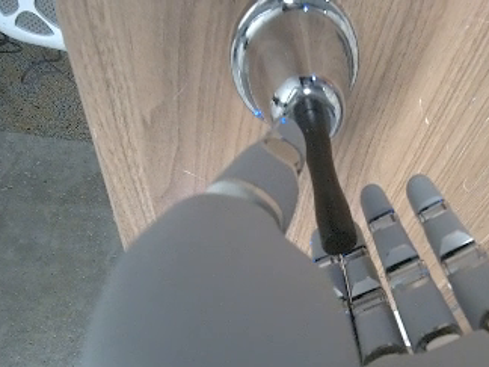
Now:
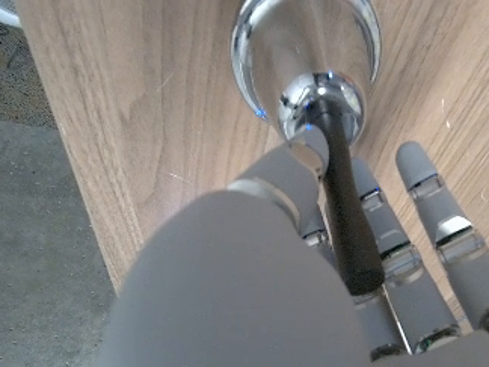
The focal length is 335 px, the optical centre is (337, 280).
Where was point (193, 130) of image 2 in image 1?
[204, 131]
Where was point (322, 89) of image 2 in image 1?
[307, 90]
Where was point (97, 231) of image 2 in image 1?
[119, 224]
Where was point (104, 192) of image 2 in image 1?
[127, 188]
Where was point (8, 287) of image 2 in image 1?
[24, 291]
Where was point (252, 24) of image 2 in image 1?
[248, 37]
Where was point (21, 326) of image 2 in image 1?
[37, 327]
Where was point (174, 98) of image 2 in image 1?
[188, 105]
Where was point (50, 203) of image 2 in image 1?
[62, 209]
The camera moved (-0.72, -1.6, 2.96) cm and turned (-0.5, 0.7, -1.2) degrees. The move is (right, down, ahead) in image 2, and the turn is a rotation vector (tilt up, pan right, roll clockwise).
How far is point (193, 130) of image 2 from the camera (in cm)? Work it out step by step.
Same point in image 1: (204, 131)
Lens distortion: small, but non-square pixels can throw off triangulation
Depth by eye ~ 19.4 cm
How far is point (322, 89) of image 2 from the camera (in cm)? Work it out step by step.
Same point in image 1: (307, 90)
Lens distortion: small, but non-square pixels can throw off triangulation
Depth by eye ~ 13.7 cm
